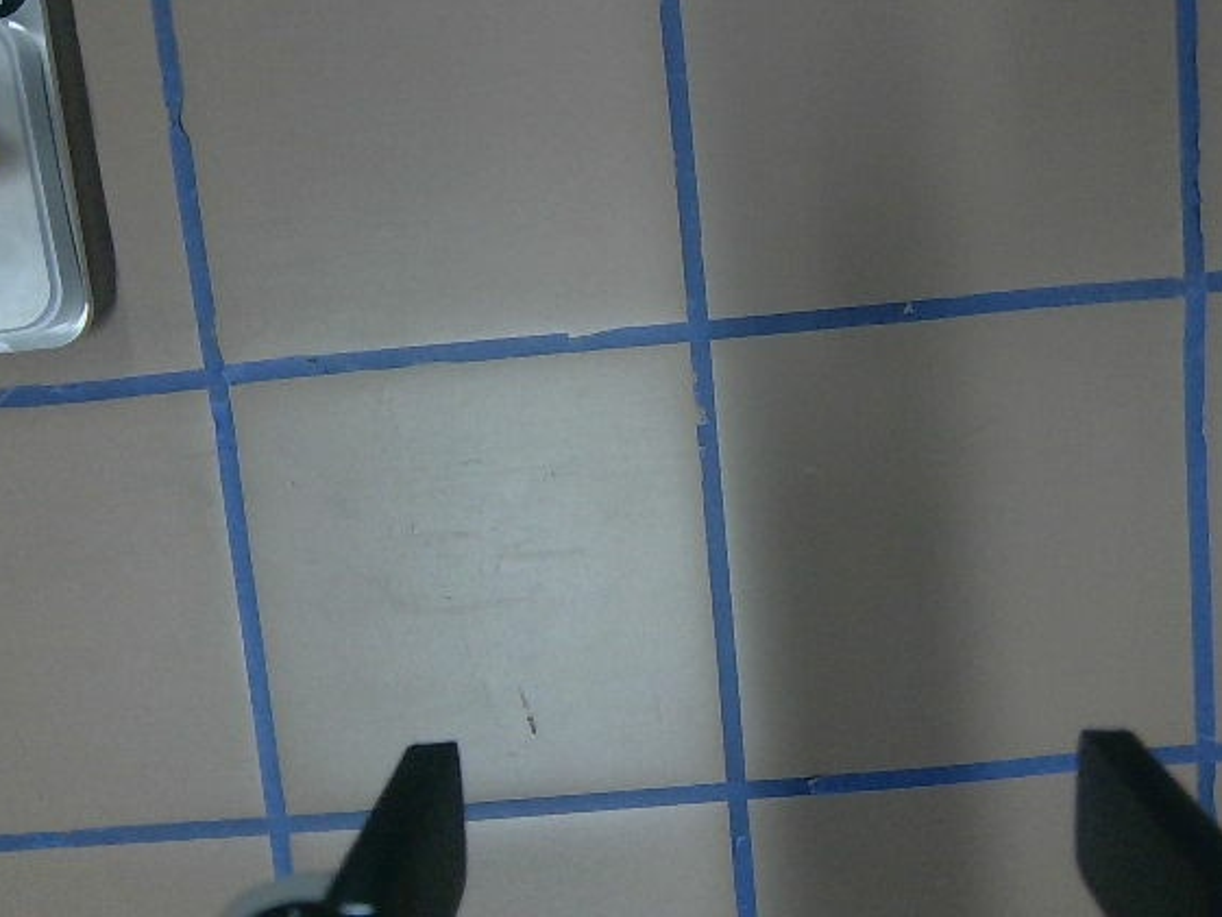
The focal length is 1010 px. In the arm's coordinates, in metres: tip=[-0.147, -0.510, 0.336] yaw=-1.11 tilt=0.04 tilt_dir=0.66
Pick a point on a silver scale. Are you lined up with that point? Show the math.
Silver scale: at (40, 186)
Going straight down, the gripper lands at: (720, 465)
Error right in the image ≈ -0.305 m
Error up in the image ≈ 0.139 m
Image right, in the arm's axes = (cos(yaw), sin(yaw)) = (cos(-1.11), sin(-1.11)) = (0.445, -0.896)
Image up, in the arm's axes = (-sin(yaw), cos(yaw)) = (0.896, 0.445)
Move = error right × image right + error up × image up = -0.305 × (0.445, -0.896) + 0.139 × (0.896, 0.445) = (-0.011, 0.335) m
Goal = tip + move = (-0.147, -0.510) + (-0.011, 0.335) = (-0.158, -0.175) m
Distance to move = √((-0.011)² + 0.335²) = 0.335 m
Lined up (within 0.02 m)? 0.335 ≥ 0.02, so no
